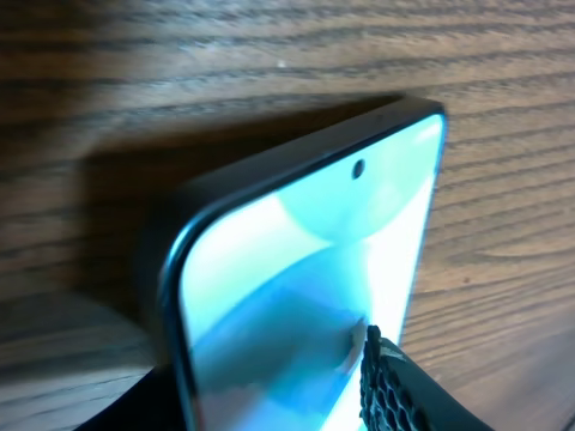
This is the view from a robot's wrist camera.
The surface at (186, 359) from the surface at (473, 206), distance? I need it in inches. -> That's roughly 3.9 inches.
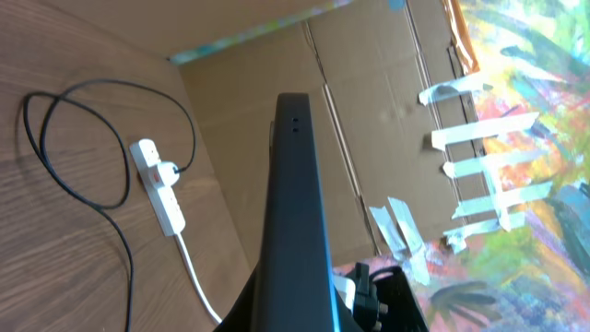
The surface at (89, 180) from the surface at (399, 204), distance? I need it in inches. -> That's roughly 33.9 inches.
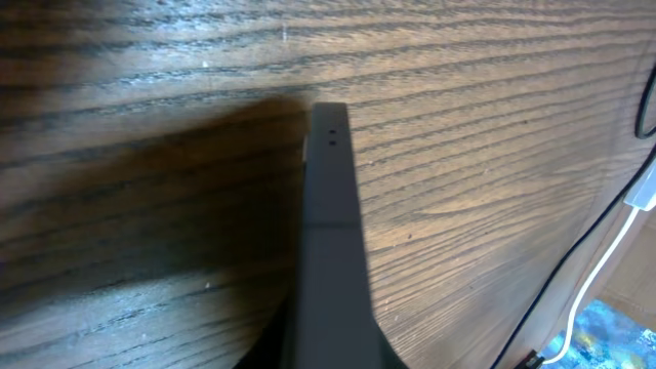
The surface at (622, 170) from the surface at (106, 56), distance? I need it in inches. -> That's roughly 17.9 inches.
